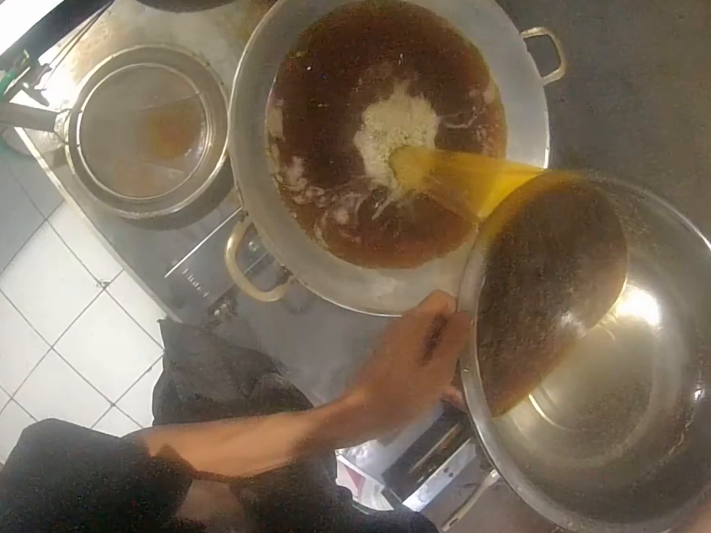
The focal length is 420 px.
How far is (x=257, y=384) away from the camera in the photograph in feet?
1.71

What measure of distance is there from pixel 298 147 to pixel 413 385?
1.072 ft

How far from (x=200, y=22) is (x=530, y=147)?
587 mm

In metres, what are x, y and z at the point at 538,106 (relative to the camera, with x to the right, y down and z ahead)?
(0.287, -0.255, 0.575)

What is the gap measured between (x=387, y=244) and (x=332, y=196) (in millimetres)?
103

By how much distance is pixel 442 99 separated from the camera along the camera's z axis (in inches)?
21.65

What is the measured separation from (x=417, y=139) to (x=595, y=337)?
1.157ft

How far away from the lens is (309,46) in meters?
0.45

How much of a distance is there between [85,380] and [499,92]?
55.41 inches

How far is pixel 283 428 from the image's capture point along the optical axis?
271 mm

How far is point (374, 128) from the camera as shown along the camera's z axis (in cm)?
51.8

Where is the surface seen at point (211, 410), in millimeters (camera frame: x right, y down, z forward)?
(-173, 170, 449)

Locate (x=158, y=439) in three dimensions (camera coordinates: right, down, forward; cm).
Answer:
(-15.3, 13.2, 27.2)

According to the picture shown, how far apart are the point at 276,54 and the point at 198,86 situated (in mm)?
199

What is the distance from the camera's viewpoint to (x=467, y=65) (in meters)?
0.55

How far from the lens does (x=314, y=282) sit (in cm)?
48.9

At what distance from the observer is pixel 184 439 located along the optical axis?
27.4 cm

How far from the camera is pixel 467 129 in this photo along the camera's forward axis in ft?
1.91
